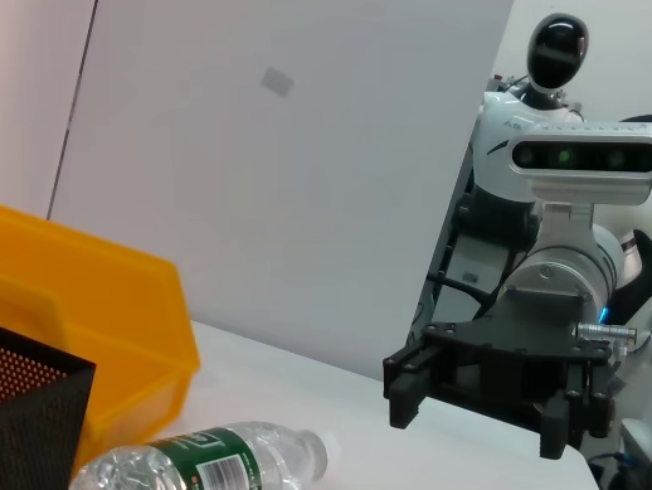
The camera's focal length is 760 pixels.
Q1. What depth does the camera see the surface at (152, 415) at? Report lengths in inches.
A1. 18.2 in

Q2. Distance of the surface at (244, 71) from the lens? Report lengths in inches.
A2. 30.1 in

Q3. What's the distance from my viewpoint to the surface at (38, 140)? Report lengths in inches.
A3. 30.0 in

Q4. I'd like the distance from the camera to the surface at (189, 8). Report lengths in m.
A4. 0.763 m

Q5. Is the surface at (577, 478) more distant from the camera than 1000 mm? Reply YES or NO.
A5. NO

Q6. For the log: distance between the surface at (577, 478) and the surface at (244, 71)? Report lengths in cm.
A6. 48.9 cm

